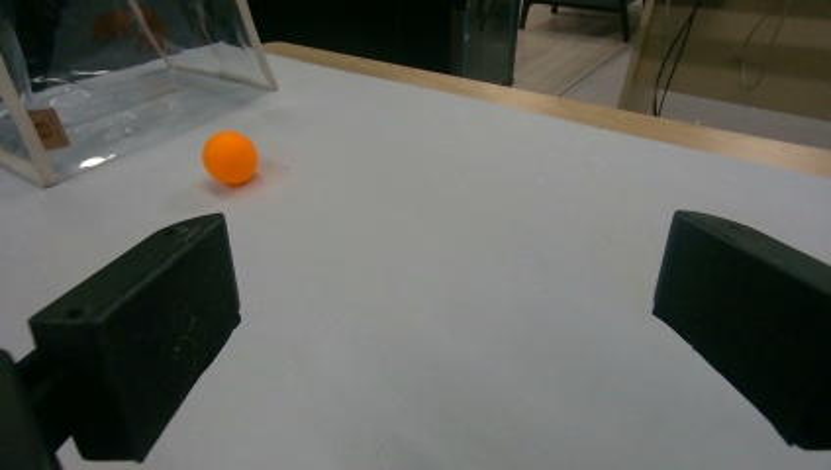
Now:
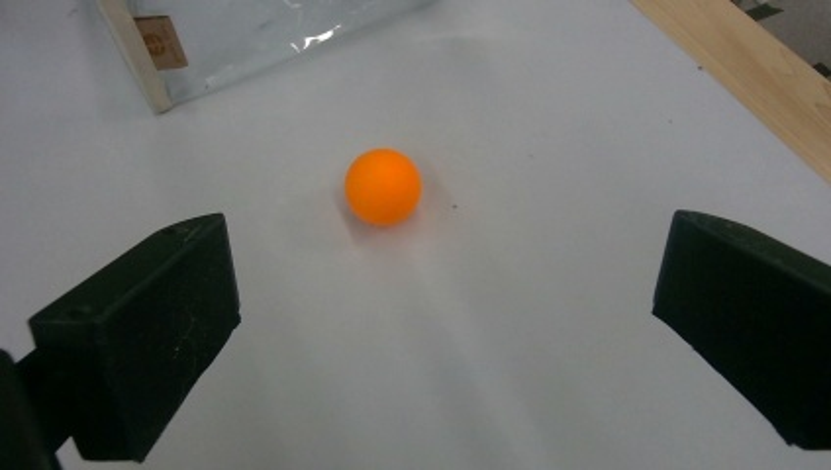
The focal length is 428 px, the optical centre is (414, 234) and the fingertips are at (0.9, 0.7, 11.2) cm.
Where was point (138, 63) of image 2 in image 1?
[29, 144]
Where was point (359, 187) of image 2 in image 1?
[211, 152]
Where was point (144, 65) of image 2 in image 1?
[34, 146]
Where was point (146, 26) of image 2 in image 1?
[36, 116]
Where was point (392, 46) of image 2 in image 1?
[226, 121]
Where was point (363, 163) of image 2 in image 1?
[212, 140]
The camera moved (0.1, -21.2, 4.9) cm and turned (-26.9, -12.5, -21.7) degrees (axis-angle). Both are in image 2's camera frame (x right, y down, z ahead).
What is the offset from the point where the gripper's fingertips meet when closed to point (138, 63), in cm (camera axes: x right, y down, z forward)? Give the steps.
Same point in image 1: (29, 144)
Lens distortion: small
Without the rotation = (29, 144) rotated by (26.9, 12.5, 21.7) degrees = (188, -222)
Shift in y = -222 - 63 = -285 px
Pixels from centre = -222 - 234 = -456 px
Depth = (focal length * move down - pixels from centre * move ahead) / shift = (428 * (-21.2) - (-456) * 4.9) / (-285) = (-9073.6 - (-2234.4)) / (-285) = -6839.2 / (-285) = 24.0 cm
Right of the camera ≈ -15.7 cm
Down from the camera ≈ -9.7 cm
Offset = (right, down, depth) - fingertips = (-15.7, -9.7, 24.0) - (0.9, 0.7, 11.2) = (-16.6, -10.4, 12.8) cm
Between the fingers? no
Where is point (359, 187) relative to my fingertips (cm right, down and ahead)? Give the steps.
Same point in image 1: (211, 152)
Lens distortion: small
Without the rotation = (211, 152) rotated by (26.9, 12.5, 21.7) degrees = (371, -149)
Shift in y = -149 - 187 = -336 px
Pixels from centre = -149 - 234 = -383 px
Depth = (focal length * move down - pixels from centre * move ahead) / shift = (428 * (-21.2) - (-383) * 4.9) / (-336) = (-9073.6 - (-1876.7)) / (-336) = -7196.9 / (-336) = 21.4 cm
Right of the camera = (x - centre x) * depth / focal length = (359 - 414) * 21.4 / 428 = -2.8 cm
Down from the camera = (y - centre y) * depth / focal length = (187 - 234) * 21.4 / 428 = -2.4 cm
Offset = (right, down, depth) - fingertips = (-2.8, -2.4, 21.4) - (0.9, 0.7, 11.2) = (-3.7, -3.1, 10.2) cm
Between the fingers? no
